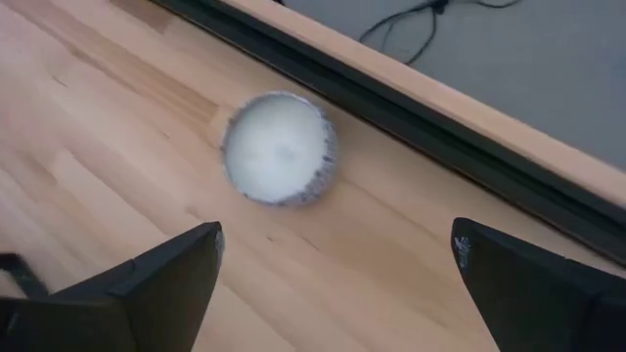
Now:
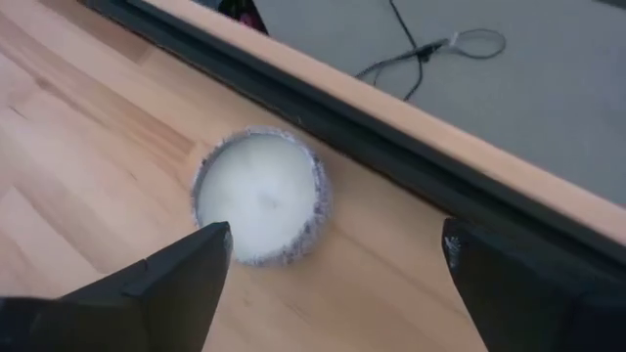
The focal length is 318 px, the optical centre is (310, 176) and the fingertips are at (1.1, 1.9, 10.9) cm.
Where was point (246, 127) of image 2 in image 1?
[265, 91]
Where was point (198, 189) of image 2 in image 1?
[225, 144]
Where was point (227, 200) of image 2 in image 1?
[250, 153]
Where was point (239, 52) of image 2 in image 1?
[253, 21]
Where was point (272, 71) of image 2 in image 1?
[284, 38]
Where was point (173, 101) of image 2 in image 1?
[196, 67]
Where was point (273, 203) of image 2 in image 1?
[289, 154]
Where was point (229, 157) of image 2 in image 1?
[251, 117]
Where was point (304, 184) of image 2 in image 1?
[315, 138]
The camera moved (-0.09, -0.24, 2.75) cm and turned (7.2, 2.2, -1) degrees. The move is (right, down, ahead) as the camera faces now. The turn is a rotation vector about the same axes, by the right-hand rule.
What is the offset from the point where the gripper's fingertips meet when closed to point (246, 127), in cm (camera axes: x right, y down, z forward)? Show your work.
Match in image 1: (265, 91)
Lens distortion: small
With the camera's turn undone = (265, 91) rotated by (-7.2, -2.2, 1) degrees = (255, 131)
Shift in x = 255 − 246 = 9 px, too small to triangulate
Depth by eye ≈ 18.7 cm
Right of the camera = (x − centre x) × depth / focal length = (246 − 310) × 18.7 / 318 = -3.8 cm
Down from the camera = (y − centre y) × depth / focal length = (127 − 176) × 18.7 / 318 = -2.9 cm
Offset = (right, down, depth) − fingertips = (-3.8, -2.9, 18.7) − (1.1, 1.9, 10.9) = (-4.9, -4.8, 7.8) cm
Is that point where the fingertips would close? no
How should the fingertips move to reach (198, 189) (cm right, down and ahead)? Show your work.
Match in image 1: (225, 144)
Lens distortion: small, but the point shifts too little to triangulate reliably
Depth by eye ≈ 14.3 cm
Right of the camera = (x − centre x) × depth / focal length = (198 − 310) × 14.3 / 318 = -5.0 cm
Down from the camera = (y − centre y) × depth / focal length = (189 − 176) × 14.3 / 318 = 0.6 cm
Offset = (right, down, depth) − fingertips = (-5.0, 0.6, 14.3) − (1.1, 1.9, 10.9) = (-6.1, -1.3, 3.4) cm
Is that point where the fingertips would close? no
